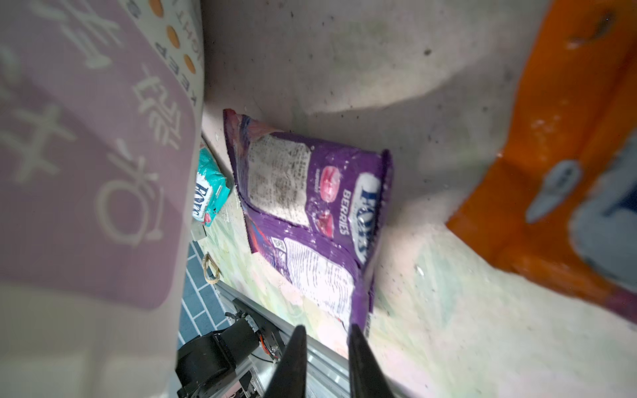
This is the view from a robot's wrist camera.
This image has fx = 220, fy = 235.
1. sideways and vertical correction to aim the gripper at the purple packet at (310, 206)?
left: 0.005 metres; up: 0.034 metres
2. How far ahead, along the approach direction, is the purple packet at (310, 206) from the gripper fingers?
0.046 metres
